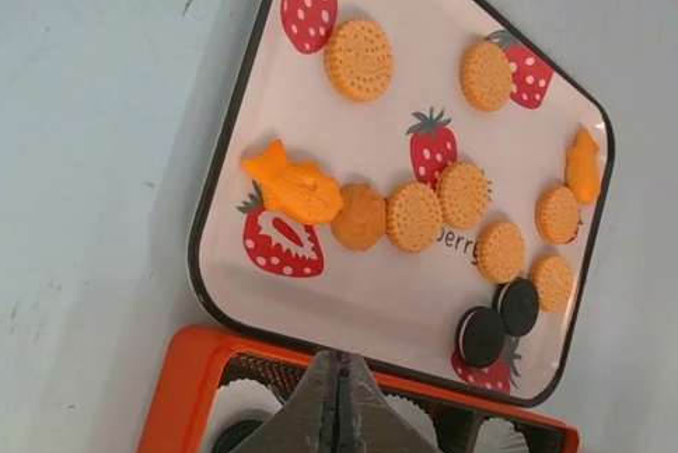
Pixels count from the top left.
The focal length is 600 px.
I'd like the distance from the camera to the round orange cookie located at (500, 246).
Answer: 45.5 centimeters
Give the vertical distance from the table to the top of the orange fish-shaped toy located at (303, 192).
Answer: 2.1 centimeters
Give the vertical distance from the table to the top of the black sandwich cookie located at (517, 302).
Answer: 1.5 centimeters
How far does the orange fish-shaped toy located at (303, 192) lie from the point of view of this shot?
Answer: 33.9 centimeters
